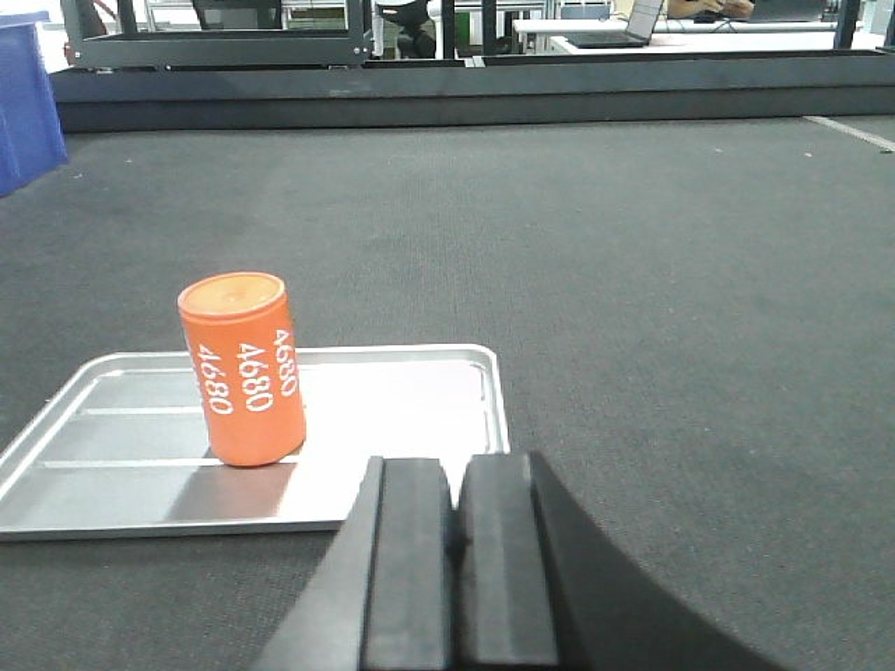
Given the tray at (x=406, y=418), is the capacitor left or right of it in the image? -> left
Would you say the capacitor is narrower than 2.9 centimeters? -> No
